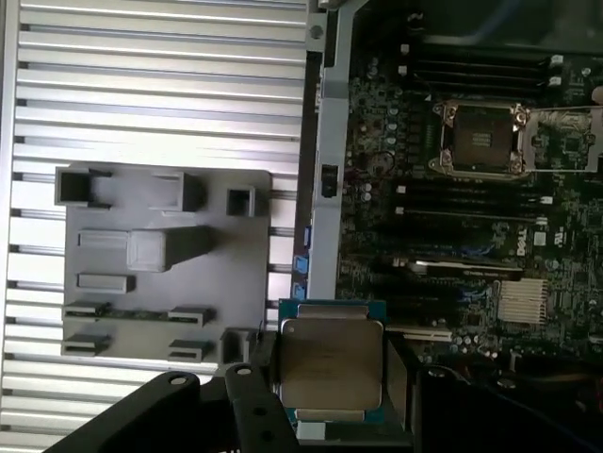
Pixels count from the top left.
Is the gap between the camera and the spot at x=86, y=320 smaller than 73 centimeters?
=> Yes.
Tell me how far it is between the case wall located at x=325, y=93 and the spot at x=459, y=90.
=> ~20.8 centimeters.
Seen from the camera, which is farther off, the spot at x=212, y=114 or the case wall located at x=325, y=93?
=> The spot at x=212, y=114.
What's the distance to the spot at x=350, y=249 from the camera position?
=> ~37.6 centimeters.
